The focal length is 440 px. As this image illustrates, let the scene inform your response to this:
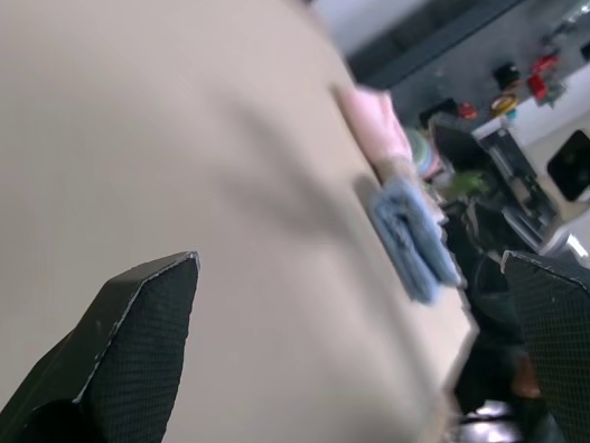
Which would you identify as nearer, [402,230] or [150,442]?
[150,442]

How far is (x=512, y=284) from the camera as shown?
0.315 ft

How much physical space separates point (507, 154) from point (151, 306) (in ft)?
1.01

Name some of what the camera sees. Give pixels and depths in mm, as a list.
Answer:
- light blue cloth (409,240): 514 mm

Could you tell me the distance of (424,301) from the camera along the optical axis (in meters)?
0.51

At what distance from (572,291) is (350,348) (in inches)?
9.66

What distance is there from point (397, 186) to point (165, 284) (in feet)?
1.55

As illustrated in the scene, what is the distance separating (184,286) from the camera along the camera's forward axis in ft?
0.32

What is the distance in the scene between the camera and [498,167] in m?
0.31

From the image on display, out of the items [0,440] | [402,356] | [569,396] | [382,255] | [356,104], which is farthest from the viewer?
[356,104]

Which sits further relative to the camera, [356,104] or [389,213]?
[356,104]

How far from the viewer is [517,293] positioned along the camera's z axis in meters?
0.09

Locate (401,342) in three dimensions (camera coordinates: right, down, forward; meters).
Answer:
(0.100, 0.114, 0.407)

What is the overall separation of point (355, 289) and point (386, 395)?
8.5cm

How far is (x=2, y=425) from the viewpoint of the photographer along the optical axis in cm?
5.5

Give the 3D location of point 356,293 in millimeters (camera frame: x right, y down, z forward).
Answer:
(51, 59, 360)

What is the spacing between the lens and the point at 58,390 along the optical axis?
0.190 ft

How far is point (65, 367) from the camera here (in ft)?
0.20
